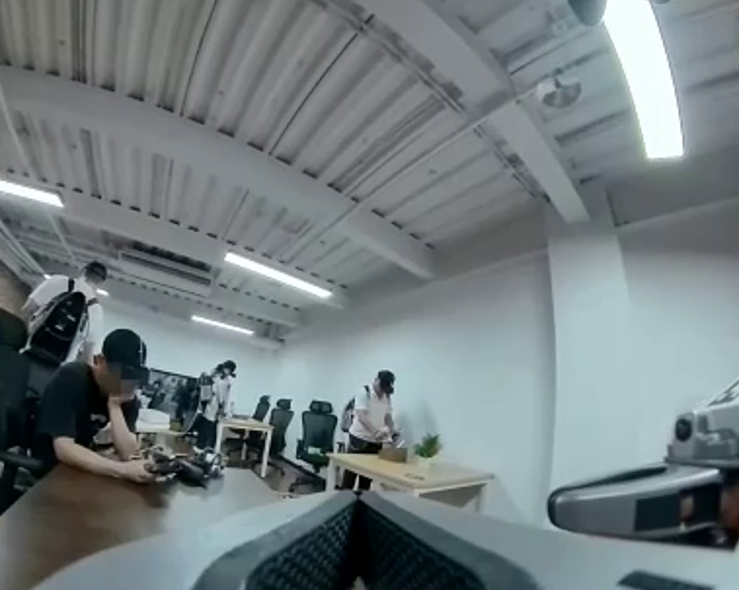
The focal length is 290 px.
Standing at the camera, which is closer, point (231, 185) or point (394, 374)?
point (231, 185)

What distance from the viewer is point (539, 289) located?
2.311 metres

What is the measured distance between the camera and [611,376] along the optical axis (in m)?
1.514

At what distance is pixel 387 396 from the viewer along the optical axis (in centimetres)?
291.3

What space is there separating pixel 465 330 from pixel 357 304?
1806 mm

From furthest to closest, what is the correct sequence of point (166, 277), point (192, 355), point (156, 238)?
point (192, 355) > point (166, 277) > point (156, 238)

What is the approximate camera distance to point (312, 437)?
3548 millimetres

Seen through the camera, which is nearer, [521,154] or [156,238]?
[521,154]

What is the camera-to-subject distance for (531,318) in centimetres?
228.8

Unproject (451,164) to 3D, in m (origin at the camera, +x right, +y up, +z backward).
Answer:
(0.640, 1.035, -2.247)

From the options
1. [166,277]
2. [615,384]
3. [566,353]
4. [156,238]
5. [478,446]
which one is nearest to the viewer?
[615,384]

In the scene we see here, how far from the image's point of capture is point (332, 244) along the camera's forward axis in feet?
11.323

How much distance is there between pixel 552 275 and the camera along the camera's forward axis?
2044 millimetres

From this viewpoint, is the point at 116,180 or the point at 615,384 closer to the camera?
the point at 615,384

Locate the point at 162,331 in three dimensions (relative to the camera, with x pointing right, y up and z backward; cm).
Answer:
(-379.9, -57.9, -468.1)

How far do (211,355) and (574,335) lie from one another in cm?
555.4

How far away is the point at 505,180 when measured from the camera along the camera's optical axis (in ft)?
7.494

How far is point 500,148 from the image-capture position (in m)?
2.019

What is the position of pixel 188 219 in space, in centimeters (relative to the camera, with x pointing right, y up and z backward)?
(-212.1, 96.4, -315.4)

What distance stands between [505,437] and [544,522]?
726 mm

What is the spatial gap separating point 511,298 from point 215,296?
14.967 feet

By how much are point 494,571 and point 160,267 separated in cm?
477.9

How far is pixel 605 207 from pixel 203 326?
235.69 inches
